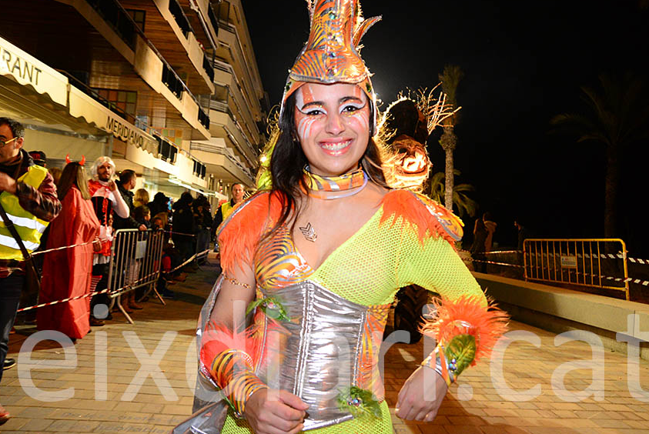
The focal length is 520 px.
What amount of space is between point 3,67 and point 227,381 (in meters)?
8.72

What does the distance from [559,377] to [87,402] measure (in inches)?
205

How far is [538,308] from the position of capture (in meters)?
9.80

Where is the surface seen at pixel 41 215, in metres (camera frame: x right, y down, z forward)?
(-2.35, -0.02, 4.39)

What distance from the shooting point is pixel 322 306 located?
5.59 ft

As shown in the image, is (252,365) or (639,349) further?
(639,349)

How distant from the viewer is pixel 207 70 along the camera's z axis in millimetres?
34819

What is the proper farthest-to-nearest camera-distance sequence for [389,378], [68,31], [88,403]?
1. [68,31]
2. [389,378]
3. [88,403]

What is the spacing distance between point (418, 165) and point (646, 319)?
4189mm

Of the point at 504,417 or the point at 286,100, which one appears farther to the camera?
the point at 504,417

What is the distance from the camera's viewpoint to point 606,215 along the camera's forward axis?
25.0 m

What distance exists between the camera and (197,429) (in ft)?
5.47

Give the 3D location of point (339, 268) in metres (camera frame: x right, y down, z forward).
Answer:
(0.05, 0.17, 1.71)

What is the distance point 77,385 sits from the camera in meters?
5.03

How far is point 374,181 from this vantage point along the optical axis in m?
2.01

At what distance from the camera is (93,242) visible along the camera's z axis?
703cm

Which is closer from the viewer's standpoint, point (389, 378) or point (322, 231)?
point (322, 231)

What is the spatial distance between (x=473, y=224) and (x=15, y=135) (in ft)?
172

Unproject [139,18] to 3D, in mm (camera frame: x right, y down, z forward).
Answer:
(-7965, -8582, 22624)

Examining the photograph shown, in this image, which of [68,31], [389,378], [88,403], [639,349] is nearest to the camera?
[88,403]

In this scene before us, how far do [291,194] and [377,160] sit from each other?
391mm

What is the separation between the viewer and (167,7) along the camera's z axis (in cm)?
2305

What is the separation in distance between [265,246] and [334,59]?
0.70 metres
